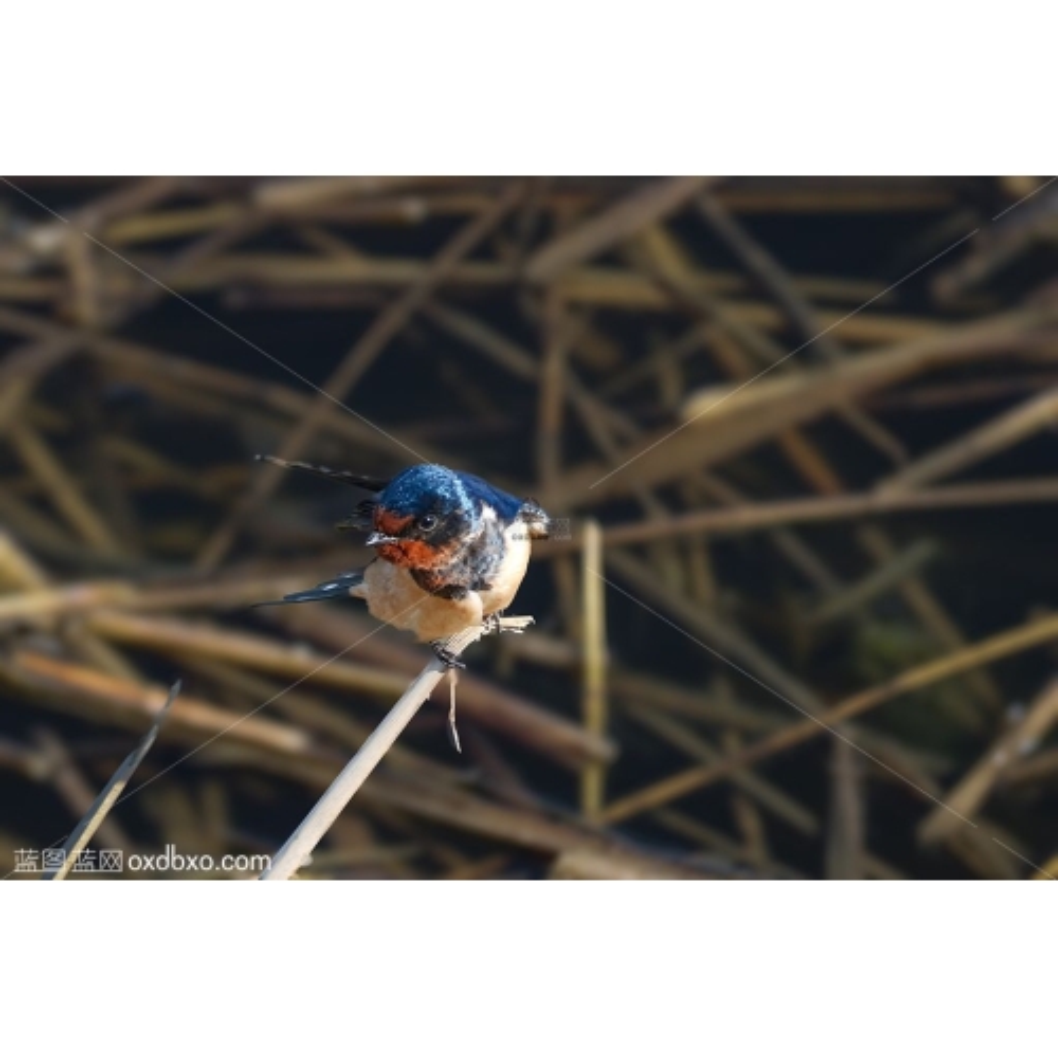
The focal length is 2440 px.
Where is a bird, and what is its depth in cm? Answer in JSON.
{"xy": [432, 551], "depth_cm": 83.8}
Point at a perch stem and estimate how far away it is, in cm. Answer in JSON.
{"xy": [371, 756], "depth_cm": 87.3}
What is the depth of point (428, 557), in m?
0.840
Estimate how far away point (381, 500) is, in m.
0.835
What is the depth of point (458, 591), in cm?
84.3
